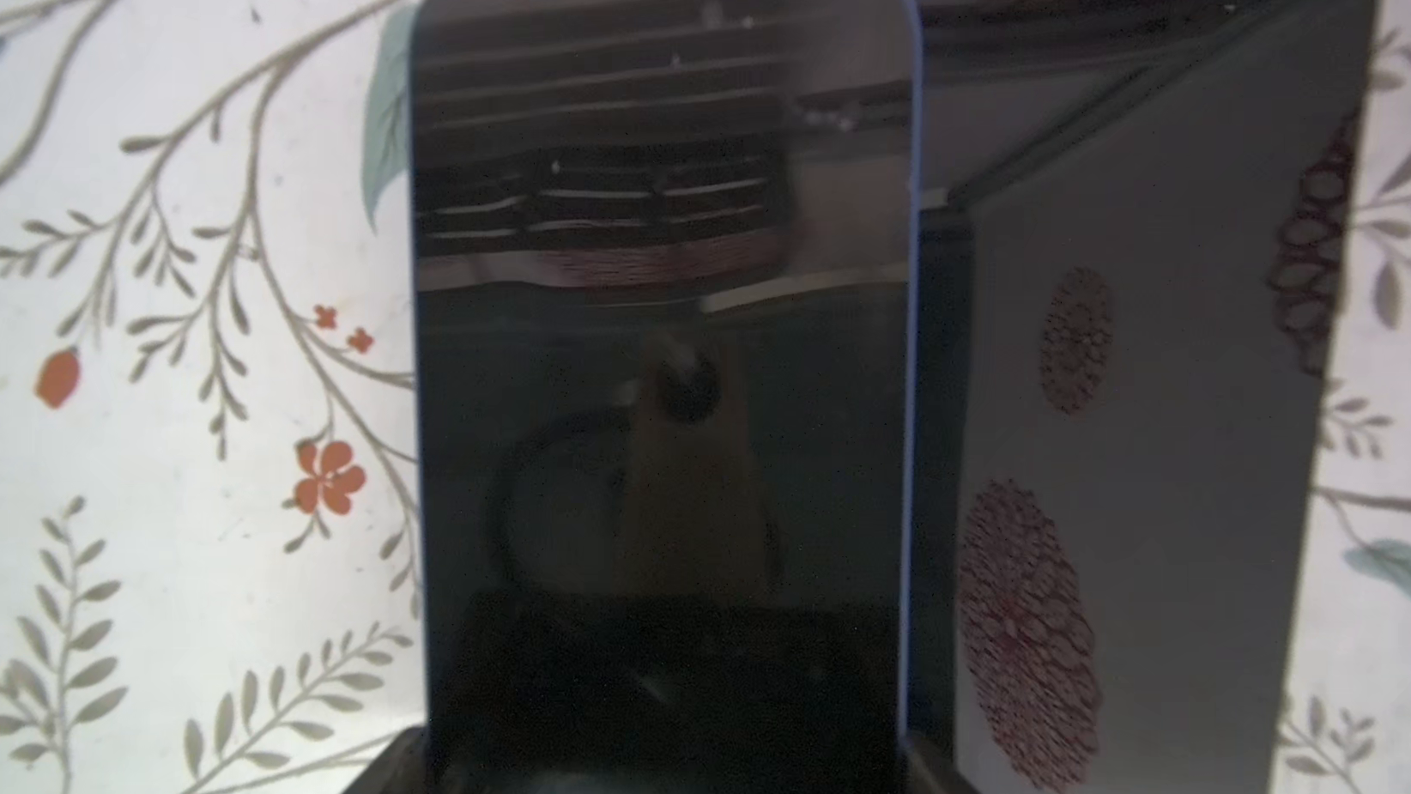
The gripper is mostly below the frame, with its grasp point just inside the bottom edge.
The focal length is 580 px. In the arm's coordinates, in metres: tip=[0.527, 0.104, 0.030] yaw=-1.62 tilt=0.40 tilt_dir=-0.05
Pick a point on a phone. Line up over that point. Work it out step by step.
Phone: pixel (663, 113)
Where the gripper would land: (663, 739)
Error right in the image ≈ -0.001 m
Error up in the image ≈ 0.094 m
Image right, in the arm's axes = (cos(yaw), sin(yaw)) = (cos(-1.62), sin(-1.62)) = (-0.049, -0.999)
Image up, in the arm's axes = (-sin(yaw), cos(yaw)) = (0.999, -0.049)
Move = error right * image right + error up * image up = -0.001 * (-0.049, -0.999) + 0.094 * (0.999, -0.049) = (0.094, -0.004) m
New position = tip + move = (0.527, 0.104) + (0.094, -0.004) = (0.621, 0.100) m
Distance to move = sqrt(0.094^2 + (-0.004)^2) = 0.094 m
Lined up before the move (within 0.02 m)? 0.094 >= 0.02, so no
